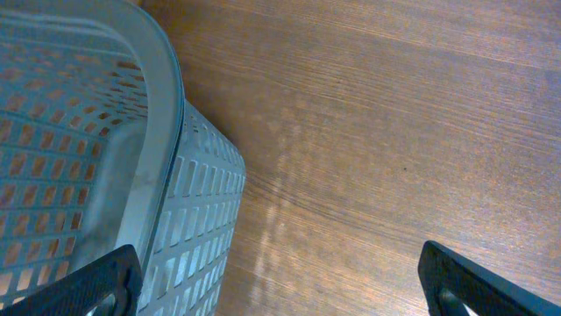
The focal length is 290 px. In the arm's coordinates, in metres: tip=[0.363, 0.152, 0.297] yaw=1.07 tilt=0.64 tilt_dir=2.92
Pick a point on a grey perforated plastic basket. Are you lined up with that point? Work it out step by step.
Grey perforated plastic basket: pixel (108, 140)
Spot straight below the gripper: (326, 217)
Offset right in the image ≈ -0.332 m
Offset up in the image ≈ 0.113 m
Image right, in the arm's axes = (cos(yaw), sin(yaw)) = (cos(1.07), sin(1.07)) = (0.480, 0.877)
Image up, in the arm's axes = (-sin(yaw), cos(yaw)) = (-0.877, 0.480)
Move = offset right × image right + offset up × image up = -0.332 × (0.480, 0.877) + 0.113 × (-0.877, 0.480) = (-0.258, -0.237) m
Goal = tip + move = (0.363, 0.152) + (-0.258, -0.237) = (0.105, -0.085) m
Length of the move = √((-0.258)² + (-0.237)²) = 0.350 m
Lined up (within 0.02 m)? 0.350 ≥ 0.02, so no
